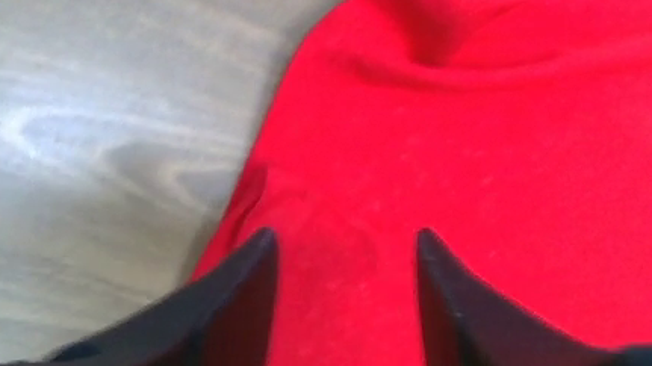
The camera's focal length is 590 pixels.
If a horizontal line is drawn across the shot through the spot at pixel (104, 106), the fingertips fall below it.
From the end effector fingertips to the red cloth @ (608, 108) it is 0.180 m.
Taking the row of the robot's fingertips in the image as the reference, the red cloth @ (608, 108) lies above it.
